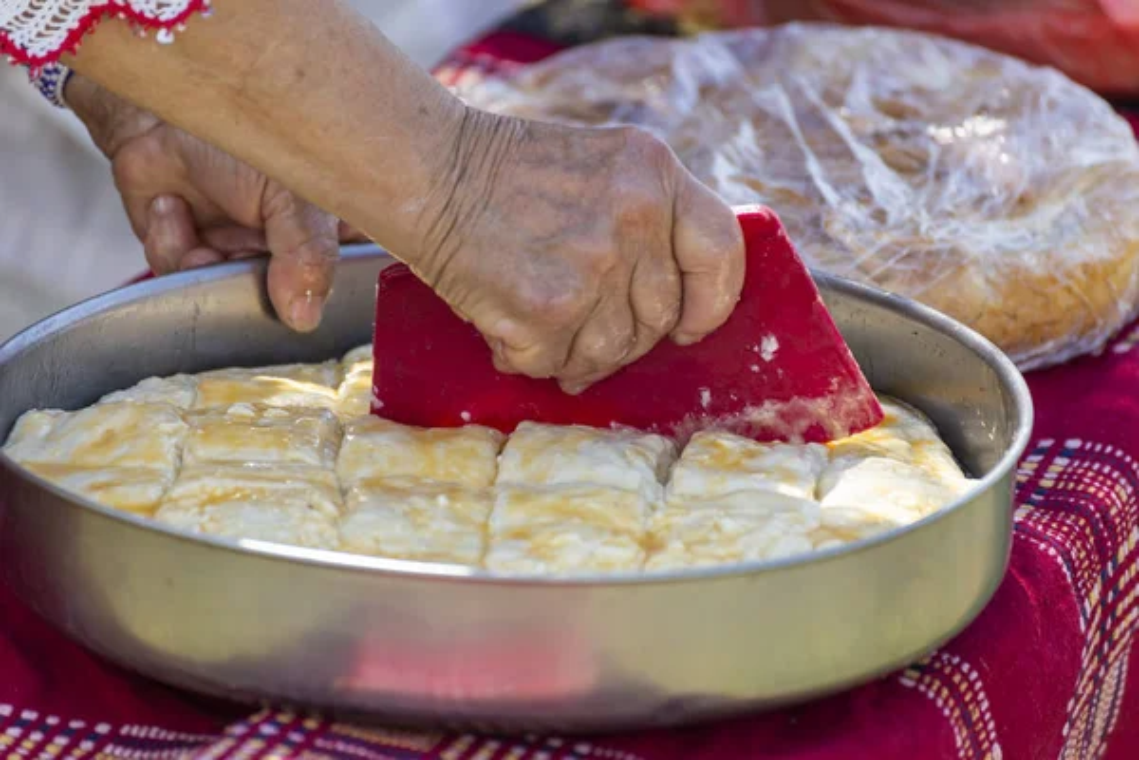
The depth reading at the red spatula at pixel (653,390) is 884 mm.
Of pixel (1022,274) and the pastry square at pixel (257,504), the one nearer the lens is the pastry square at pixel (257,504).
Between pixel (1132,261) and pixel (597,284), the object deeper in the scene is pixel (1132,261).
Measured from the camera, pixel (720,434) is 875 mm away.
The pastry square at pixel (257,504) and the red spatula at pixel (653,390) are 174 mm apart.
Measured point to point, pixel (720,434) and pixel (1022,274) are 227 mm apart.
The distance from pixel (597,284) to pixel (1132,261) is 366 mm.
